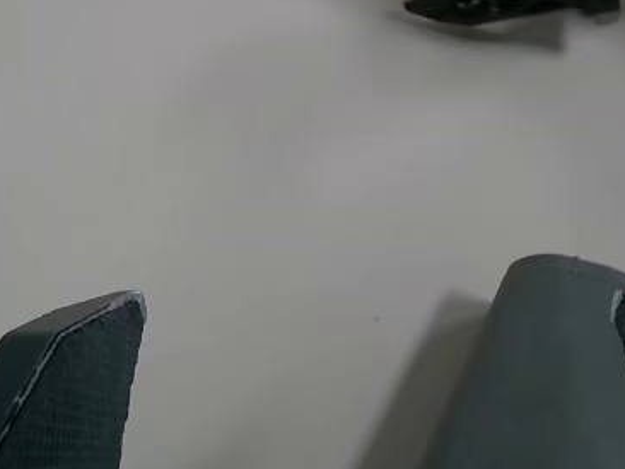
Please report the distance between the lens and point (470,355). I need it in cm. Depth: 18.7 centimeters.
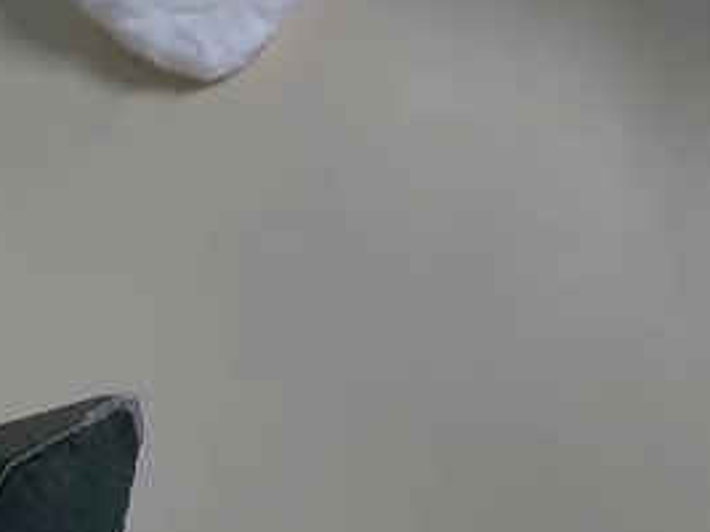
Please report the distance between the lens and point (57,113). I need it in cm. Depth: 26.2 centimeters.
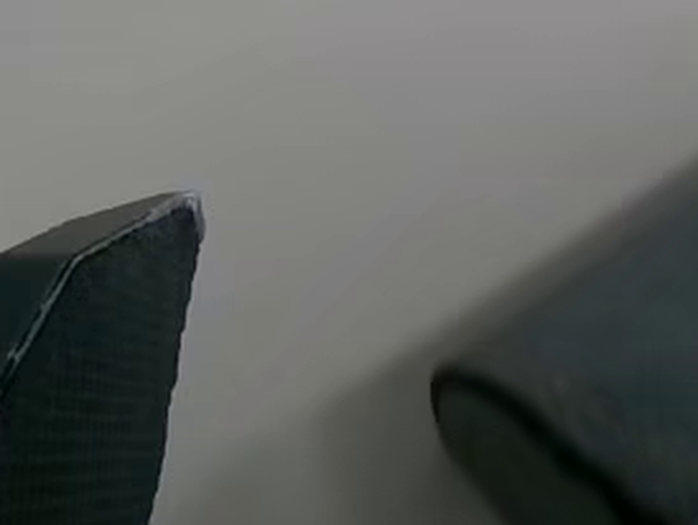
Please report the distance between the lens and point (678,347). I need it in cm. Depth: 15.5 centimeters.
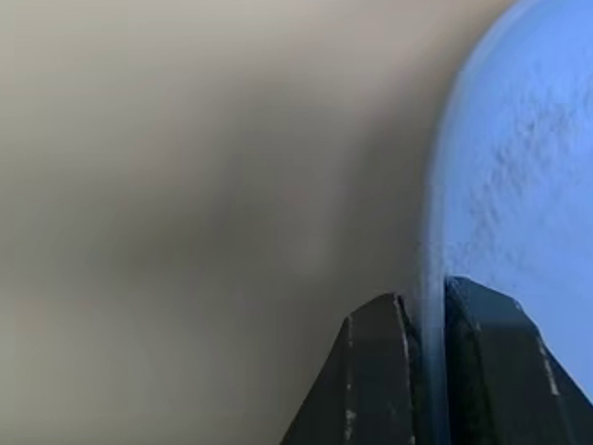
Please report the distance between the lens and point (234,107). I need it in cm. Depth: 13.0 centimeters.
